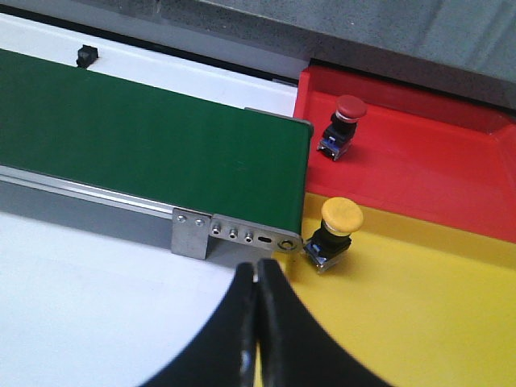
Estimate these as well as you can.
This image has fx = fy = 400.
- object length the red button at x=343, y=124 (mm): 80
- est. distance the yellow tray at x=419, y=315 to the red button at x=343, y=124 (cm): 22.0
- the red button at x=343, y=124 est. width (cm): 3.4
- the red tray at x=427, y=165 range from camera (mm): 528
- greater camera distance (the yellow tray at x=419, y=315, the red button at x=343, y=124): red button
